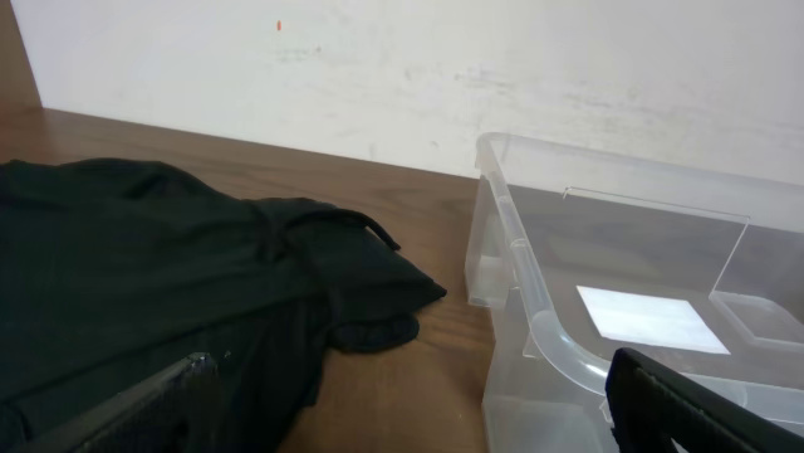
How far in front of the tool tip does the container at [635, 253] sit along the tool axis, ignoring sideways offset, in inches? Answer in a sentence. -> The gripper's remaining advance to be level with the container at [635, 253] is 11.9 inches.
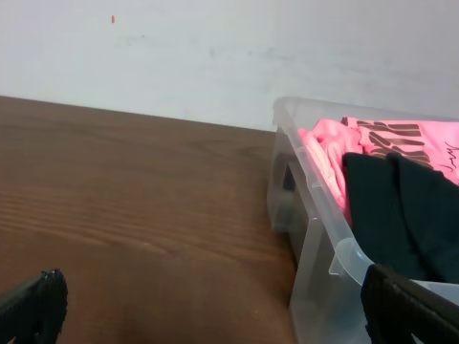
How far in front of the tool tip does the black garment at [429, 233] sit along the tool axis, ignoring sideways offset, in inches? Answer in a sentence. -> The gripper's remaining advance to be level with the black garment at [429, 233] is 4.0 inches.
